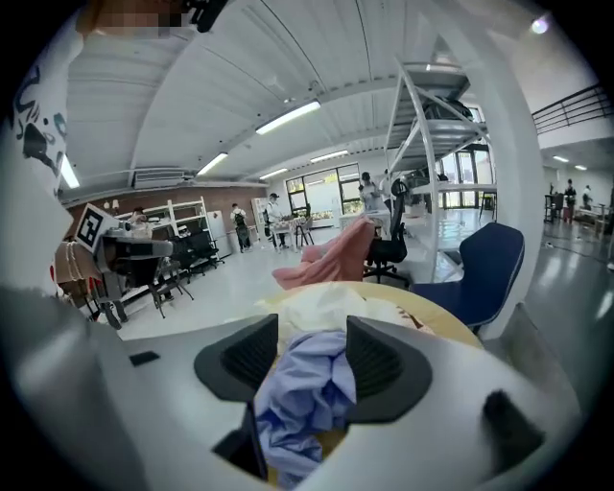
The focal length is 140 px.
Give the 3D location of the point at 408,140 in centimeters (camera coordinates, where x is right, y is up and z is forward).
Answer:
(79.0, 82.7, 87.9)

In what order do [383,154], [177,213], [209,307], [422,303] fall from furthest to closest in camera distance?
[383,154]
[177,213]
[209,307]
[422,303]

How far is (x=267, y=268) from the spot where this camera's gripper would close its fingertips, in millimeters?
2877

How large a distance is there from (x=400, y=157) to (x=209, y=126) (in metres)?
3.144

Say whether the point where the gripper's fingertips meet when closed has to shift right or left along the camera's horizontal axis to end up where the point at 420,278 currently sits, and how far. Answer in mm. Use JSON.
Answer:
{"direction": "right", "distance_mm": 1123}

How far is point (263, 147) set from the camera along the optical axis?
3.395 metres

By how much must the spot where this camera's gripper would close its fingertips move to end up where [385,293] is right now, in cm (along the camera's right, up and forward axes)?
(21.9, -9.1, 26.1)

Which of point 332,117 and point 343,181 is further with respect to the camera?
point 343,181

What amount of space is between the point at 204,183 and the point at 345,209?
495.3cm

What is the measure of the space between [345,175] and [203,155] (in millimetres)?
4457

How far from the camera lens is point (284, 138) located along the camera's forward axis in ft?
10.461

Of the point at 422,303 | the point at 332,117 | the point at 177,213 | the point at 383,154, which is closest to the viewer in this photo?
the point at 422,303

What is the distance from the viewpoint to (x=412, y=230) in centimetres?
130.6

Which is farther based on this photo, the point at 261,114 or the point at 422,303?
the point at 261,114

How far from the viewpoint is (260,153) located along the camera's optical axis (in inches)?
148.02

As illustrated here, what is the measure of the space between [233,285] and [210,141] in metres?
3.039

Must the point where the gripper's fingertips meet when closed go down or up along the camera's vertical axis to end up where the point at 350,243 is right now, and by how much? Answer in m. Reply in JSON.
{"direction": "up", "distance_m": 0.052}

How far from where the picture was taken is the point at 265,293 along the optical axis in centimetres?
183.0

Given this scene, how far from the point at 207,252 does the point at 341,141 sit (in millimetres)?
4777

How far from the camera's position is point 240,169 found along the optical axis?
178.94 inches

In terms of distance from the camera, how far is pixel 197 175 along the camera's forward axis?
3136 mm

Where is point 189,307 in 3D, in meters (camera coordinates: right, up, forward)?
(-1.766, -0.946, 1.638)

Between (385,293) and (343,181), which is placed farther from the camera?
(343,181)

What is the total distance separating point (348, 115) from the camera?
8.163ft

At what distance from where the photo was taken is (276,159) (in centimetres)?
438.2

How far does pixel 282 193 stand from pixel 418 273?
508.4 cm

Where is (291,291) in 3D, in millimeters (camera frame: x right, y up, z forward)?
(-63, -161, 463)
